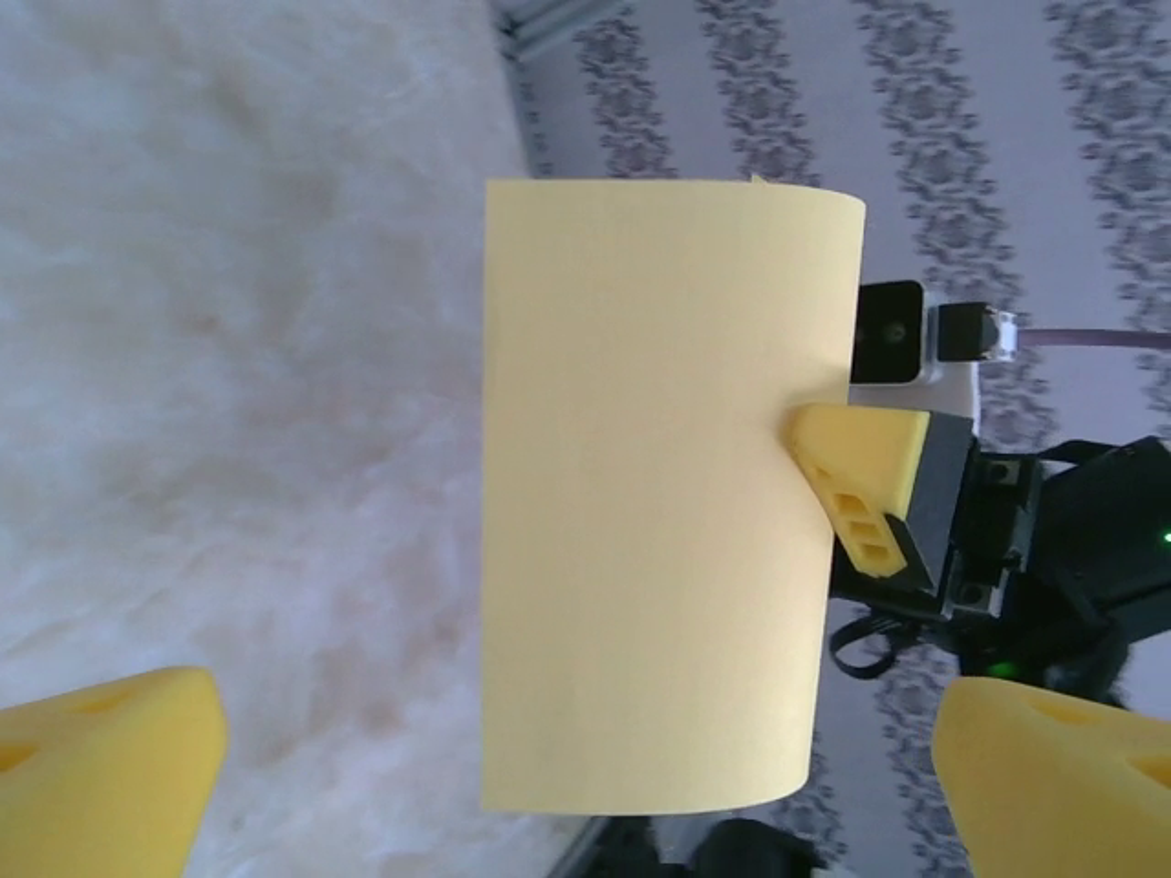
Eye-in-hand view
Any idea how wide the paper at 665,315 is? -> The real width of the paper at 665,315 is roughly 94 mm.
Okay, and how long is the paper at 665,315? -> The estimated length of the paper at 665,315 is 172 mm.
